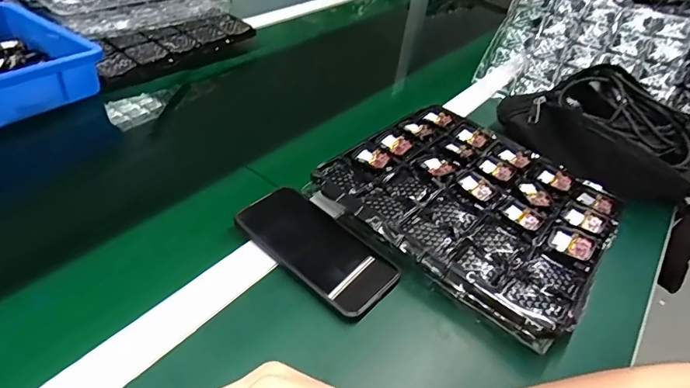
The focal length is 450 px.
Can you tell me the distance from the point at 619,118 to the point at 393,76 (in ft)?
3.405

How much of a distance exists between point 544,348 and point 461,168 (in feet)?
0.726

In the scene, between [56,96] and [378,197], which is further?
[56,96]

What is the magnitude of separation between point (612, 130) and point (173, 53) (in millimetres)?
619

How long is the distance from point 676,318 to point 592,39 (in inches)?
18.16

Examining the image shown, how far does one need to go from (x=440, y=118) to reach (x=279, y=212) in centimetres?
27.9

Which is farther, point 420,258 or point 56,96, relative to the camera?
point 56,96

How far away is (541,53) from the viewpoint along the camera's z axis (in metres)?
0.774

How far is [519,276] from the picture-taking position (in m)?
0.422

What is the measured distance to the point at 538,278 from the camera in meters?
0.425

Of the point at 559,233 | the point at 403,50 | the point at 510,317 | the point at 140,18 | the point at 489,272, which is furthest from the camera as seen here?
the point at 403,50

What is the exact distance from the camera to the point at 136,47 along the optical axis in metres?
0.680

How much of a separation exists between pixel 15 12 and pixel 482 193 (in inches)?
28.20

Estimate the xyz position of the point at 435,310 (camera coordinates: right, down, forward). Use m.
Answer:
(0.084, 0.108, 0.417)

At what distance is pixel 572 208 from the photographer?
506 millimetres

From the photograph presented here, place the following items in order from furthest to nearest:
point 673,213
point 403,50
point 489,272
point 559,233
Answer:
1. point 403,50
2. point 673,213
3. point 559,233
4. point 489,272

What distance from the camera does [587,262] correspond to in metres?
0.442

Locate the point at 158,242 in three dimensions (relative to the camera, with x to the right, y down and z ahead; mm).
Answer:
(-253, 66, 612)

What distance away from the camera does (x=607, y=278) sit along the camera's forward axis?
1.790 ft

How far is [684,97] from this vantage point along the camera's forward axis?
26.47 inches

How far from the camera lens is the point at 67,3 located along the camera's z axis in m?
0.617

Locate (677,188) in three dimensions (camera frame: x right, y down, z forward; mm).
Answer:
(397, -7, 538)

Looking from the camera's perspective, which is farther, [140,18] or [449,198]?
[140,18]
